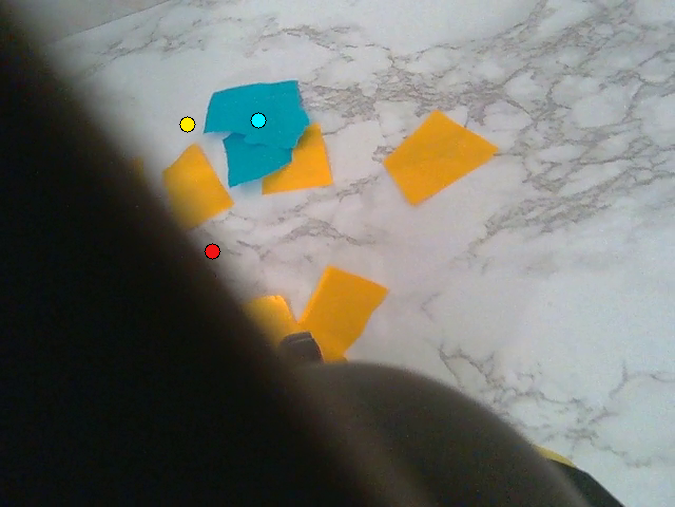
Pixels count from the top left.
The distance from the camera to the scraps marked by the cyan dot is 0.312 metres.
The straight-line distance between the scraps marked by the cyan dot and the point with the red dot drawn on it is 0.103 metres.
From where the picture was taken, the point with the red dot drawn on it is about 0.305 metres away.
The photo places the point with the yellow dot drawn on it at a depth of 0.340 metres.
